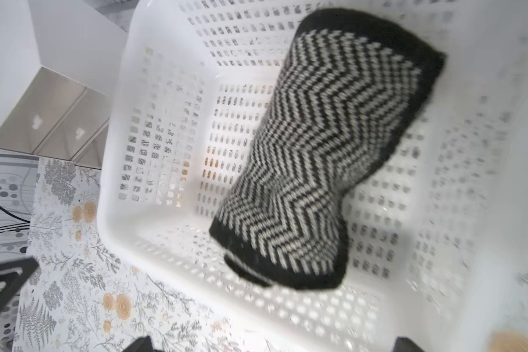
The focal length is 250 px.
Q1. Between the rolled scarf at x=312, y=150 and the basket at x=122, y=142, which is at greater depth?
A1. the basket

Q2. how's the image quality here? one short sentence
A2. it's bright and a bit soft, with some blur and washed-out whites.

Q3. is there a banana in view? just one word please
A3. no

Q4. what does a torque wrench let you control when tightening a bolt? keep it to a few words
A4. how much torque is applied

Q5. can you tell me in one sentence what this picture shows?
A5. a black and white zigzag-patterned knitted item sits in a white plastic basket with holes, on a surface with a floral print.

Q6. How wide does the hand have to open to take the rolled scarf at x=312, y=150?
A6. 0.106 metres

